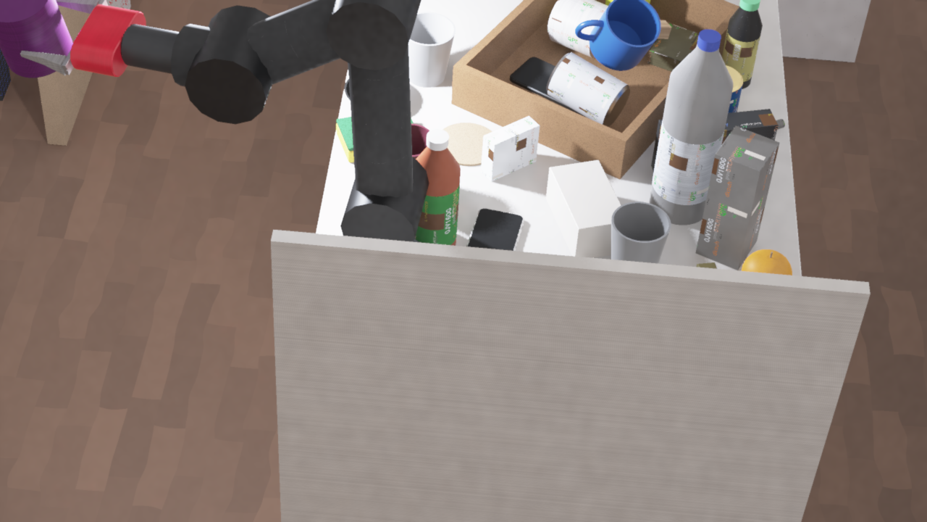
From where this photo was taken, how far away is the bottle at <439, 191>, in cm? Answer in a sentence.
Along the camera's viewing axis, the bottle at <439, 191> is 241 cm out.
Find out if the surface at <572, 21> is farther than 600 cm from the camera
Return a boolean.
False
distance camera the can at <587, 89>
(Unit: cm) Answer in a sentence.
From the viewpoint of this photo, the can at <587, 89> is 267 cm away.
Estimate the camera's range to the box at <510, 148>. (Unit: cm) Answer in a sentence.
The range from the camera to the box at <510, 148> is 260 cm.
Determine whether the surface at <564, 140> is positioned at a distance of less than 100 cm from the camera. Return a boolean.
False
